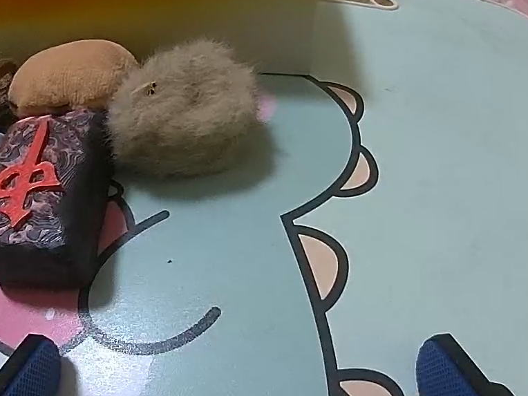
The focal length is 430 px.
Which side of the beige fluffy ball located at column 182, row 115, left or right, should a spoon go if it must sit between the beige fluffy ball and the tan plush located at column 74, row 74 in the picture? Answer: left
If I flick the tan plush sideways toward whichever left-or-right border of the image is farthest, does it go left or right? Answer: right
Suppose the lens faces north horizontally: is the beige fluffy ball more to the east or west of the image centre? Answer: west
